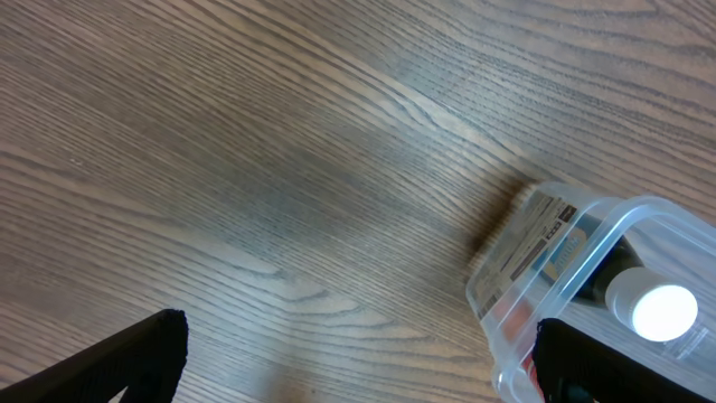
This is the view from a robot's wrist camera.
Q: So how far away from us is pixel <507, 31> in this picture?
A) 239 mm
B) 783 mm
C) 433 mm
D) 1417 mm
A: A
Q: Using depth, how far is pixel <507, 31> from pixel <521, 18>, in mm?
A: 12 mm
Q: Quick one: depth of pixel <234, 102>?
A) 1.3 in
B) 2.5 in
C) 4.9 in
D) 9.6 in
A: D
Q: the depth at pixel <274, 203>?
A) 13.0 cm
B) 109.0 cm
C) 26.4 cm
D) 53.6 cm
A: C
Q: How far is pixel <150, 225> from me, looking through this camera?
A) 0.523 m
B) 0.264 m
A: B
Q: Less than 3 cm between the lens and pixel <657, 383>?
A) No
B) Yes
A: A
